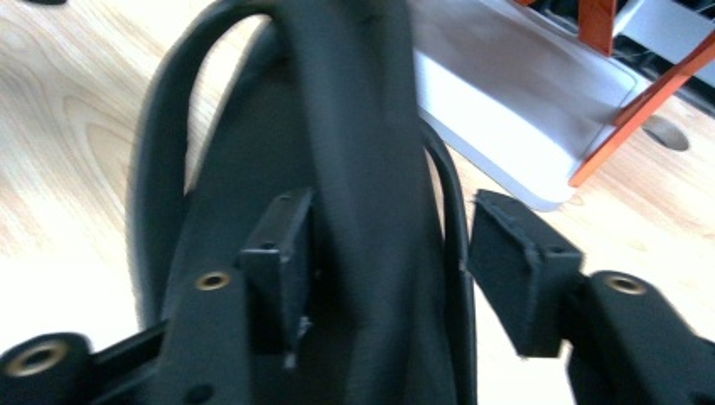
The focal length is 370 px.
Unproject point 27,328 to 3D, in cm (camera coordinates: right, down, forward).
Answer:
(-13.7, 5.3, 15.2)

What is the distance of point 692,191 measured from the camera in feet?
1.023

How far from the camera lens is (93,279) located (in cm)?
16.8

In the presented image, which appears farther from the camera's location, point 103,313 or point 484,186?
point 484,186

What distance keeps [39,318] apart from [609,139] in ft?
1.100

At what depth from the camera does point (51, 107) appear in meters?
0.215

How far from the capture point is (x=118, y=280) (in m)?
0.170

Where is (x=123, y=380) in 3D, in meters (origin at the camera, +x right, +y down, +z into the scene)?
(-0.039, 0.030, 0.060)

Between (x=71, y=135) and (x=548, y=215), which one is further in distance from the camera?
(x=548, y=215)

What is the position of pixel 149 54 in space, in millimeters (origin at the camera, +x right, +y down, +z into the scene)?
(-147, -104, 258)

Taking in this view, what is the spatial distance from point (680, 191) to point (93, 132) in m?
0.439

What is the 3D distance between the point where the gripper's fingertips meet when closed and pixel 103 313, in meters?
0.137

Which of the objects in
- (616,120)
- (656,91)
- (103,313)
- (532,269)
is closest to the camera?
(532,269)

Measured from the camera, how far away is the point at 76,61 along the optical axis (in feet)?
0.785

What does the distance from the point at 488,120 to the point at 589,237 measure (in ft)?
0.363

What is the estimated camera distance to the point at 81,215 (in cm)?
18.3

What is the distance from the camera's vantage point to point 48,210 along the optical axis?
7.12 inches

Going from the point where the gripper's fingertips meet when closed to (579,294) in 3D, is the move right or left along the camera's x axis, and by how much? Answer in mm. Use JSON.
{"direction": "right", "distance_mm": 33}

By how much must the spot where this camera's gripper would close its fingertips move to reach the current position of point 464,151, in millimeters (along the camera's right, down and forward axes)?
(70, -44, 157)

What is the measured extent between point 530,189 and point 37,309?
0.278m

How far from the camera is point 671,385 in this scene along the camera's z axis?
4.5 cm

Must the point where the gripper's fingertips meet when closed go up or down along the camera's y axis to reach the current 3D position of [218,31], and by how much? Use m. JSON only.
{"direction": "up", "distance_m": 0.087}

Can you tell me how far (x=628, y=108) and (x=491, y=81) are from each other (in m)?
0.113

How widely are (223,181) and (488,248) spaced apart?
100mm

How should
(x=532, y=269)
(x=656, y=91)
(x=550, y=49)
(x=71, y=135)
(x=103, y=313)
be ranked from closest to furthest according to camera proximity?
(x=532, y=269) < (x=103, y=313) < (x=71, y=135) < (x=656, y=91) < (x=550, y=49)

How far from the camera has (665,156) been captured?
334mm

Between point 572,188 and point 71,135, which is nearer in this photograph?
point 71,135
